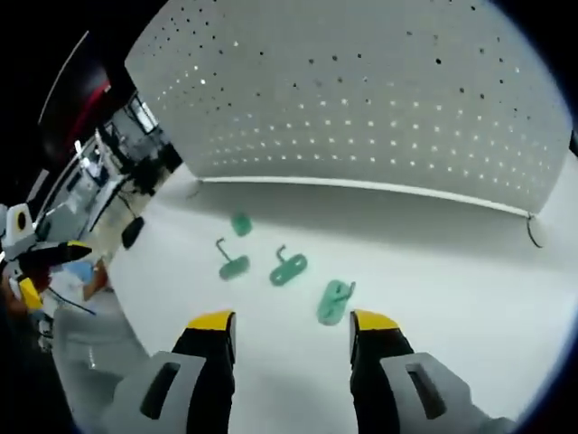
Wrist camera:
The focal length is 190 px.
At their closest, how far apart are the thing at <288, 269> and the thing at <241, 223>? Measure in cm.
6.2
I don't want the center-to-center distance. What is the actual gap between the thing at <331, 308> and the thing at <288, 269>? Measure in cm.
3.1
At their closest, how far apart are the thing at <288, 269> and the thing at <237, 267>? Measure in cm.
3.6
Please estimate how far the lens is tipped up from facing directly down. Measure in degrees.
44
